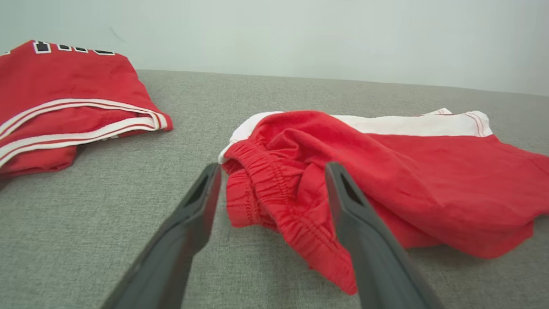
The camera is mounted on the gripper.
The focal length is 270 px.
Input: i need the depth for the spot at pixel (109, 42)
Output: 521 millimetres
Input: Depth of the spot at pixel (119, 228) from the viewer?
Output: 177 millimetres
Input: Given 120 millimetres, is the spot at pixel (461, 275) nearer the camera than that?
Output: nope
